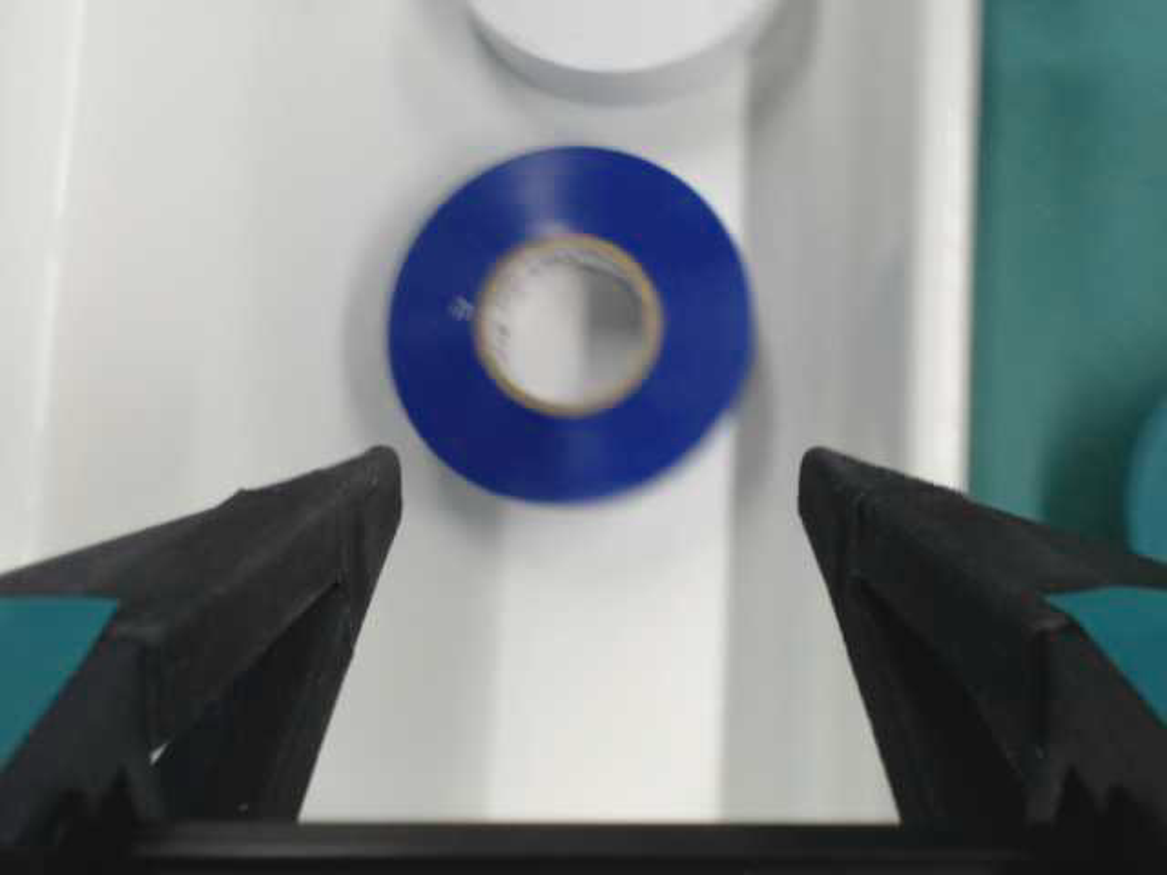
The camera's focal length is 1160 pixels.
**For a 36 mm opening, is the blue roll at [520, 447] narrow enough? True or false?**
False

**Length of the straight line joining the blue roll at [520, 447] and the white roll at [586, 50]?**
About 82 mm apart.

